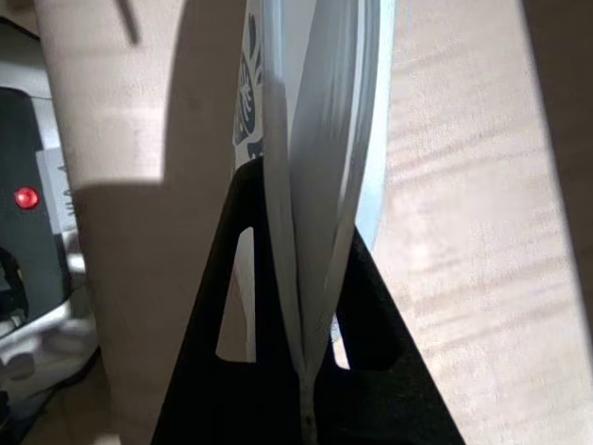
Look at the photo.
the surface at (571, 39) camera depth (cm): 29
the surface at (171, 153) camera depth (cm): 25
the surface at (40, 207) camera depth (cm): 71
the surface at (86, 190) camera depth (cm): 25
the surface at (490, 185) camera depth (cm): 28
the surface at (431, 217) camera depth (cm): 27
the surface at (543, 19) z-depth (cm): 29
the surface at (431, 217) → the surface at (543, 19) length (cm): 11
